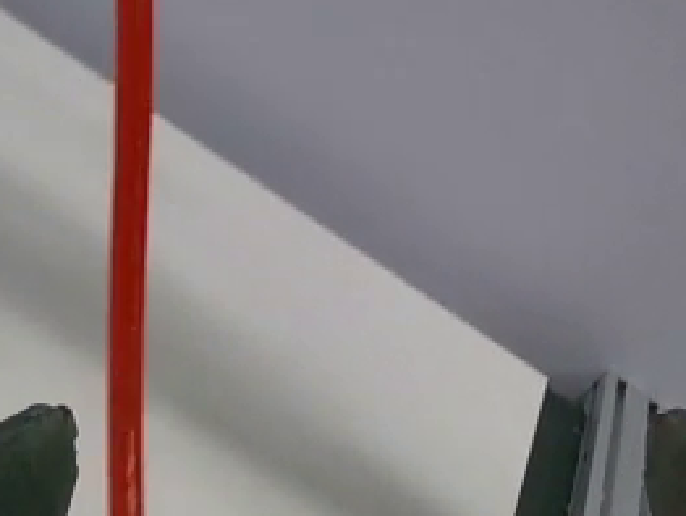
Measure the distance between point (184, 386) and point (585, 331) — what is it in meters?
0.359

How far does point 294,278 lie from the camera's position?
677mm

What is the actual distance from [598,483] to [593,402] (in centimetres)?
10.6

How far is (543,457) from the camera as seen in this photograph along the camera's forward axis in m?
0.675

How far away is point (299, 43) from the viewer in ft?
2.462

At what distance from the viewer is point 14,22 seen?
744 millimetres

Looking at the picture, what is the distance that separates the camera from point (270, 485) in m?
0.527

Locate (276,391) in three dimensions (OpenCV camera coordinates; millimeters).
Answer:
(-38, 77, 585)

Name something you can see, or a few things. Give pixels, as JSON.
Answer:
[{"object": "red cable", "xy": [132, 184]}]

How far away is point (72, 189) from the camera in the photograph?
0.631m

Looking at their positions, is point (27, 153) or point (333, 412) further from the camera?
point (27, 153)

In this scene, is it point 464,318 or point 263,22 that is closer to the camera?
point 263,22

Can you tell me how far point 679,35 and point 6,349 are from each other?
46.4 centimetres

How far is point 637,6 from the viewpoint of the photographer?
67.1cm

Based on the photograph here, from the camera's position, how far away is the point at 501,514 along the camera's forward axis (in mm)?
604

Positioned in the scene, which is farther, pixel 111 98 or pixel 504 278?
pixel 504 278

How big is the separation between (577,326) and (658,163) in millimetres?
145

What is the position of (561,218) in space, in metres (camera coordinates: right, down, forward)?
(0.162, -0.029, 0.751)
